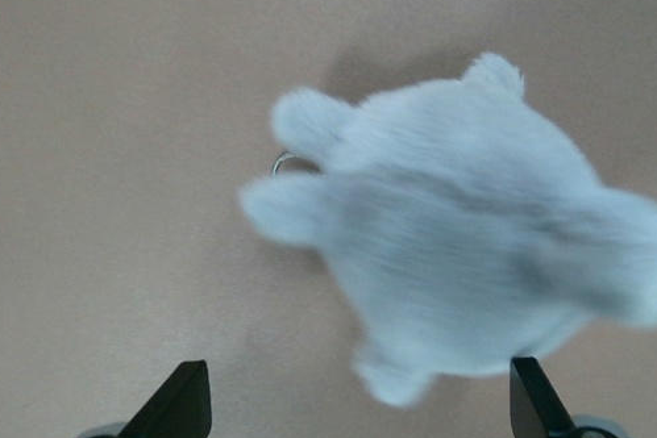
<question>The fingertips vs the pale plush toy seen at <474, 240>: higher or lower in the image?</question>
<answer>In the image, the fingertips appear lower than the pale plush toy seen at <474, 240>.</answer>
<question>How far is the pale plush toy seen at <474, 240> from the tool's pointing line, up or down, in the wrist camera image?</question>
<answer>Just 42 mm up.</answer>
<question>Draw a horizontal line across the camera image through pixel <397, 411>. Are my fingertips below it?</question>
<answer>No.</answer>
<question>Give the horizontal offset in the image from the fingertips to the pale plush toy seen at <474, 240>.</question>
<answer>About 36 mm to the right.</answer>
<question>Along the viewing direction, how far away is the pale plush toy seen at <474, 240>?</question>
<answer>I'd say 160 mm.</answer>
